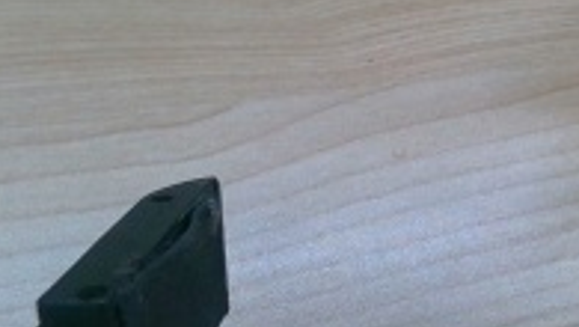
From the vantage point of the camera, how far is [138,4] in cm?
17.4

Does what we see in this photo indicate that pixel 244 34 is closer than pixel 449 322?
No

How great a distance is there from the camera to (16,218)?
14.0 centimetres

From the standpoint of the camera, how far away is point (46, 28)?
0.551 feet

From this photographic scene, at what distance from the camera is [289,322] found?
0.13 metres

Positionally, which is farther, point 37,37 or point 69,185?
point 37,37

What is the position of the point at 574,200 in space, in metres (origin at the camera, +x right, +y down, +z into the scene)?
(0.069, 0.009, 0.149)

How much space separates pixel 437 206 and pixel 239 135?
4.9 cm

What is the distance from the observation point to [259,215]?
0.14m

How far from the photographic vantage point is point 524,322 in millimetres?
132

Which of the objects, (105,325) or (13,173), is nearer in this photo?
(105,325)

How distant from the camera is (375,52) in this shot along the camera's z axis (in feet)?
0.56

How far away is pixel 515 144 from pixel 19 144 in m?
0.12

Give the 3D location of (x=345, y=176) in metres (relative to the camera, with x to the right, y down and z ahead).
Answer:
(0.013, 0.003, 0.149)

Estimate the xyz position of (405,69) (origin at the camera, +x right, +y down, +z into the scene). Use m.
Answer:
(0.031, -0.024, 0.168)

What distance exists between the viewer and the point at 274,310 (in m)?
0.13

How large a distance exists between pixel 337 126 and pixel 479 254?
4.6cm

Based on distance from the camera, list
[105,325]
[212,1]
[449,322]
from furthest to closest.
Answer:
1. [212,1]
2. [449,322]
3. [105,325]

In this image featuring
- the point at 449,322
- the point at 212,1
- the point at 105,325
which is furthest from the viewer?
the point at 212,1

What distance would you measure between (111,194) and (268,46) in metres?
0.06

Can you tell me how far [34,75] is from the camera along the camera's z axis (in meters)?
0.16

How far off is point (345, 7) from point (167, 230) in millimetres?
112

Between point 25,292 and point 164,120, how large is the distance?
0.156 feet
